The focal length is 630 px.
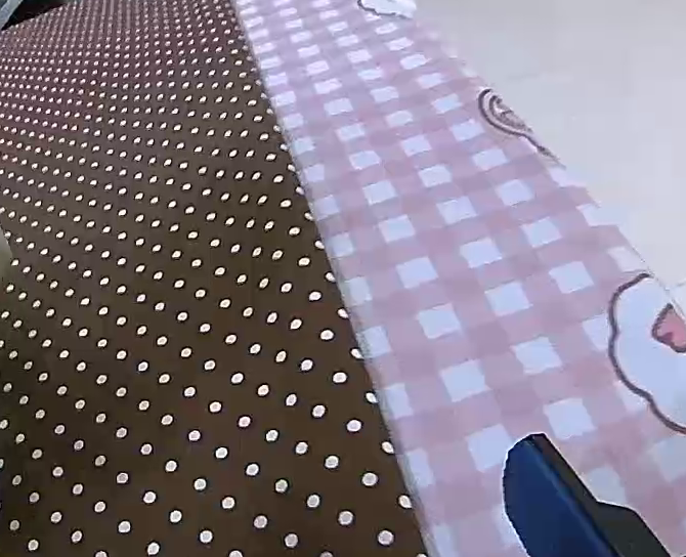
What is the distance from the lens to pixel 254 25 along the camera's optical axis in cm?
39.1

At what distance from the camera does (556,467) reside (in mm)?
100

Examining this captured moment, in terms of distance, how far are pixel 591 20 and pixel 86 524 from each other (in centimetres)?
204.1

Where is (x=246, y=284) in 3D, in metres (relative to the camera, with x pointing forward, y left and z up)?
(0.225, 0.034, -0.002)

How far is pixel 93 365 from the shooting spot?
211 millimetres

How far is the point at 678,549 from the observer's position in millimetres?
135

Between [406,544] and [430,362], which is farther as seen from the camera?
[430,362]

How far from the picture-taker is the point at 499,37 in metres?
1.789

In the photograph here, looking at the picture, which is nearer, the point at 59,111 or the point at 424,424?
the point at 424,424

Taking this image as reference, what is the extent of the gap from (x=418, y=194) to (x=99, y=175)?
161 millimetres

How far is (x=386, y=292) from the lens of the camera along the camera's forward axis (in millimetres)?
212

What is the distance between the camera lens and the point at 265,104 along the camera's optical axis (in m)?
0.304

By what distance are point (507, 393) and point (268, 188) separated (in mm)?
132

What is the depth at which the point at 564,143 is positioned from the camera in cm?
139.5

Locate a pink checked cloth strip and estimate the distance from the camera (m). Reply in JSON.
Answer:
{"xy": [463, 270], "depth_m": 0.213}

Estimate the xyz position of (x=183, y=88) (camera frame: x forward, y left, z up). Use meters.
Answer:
(0.339, 0.088, 0.108)

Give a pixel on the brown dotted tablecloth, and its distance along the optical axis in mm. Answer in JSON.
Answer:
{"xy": [145, 455], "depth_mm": 181}

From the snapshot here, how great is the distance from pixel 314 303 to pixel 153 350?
0.191 ft

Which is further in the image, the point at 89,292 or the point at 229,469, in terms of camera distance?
the point at 89,292
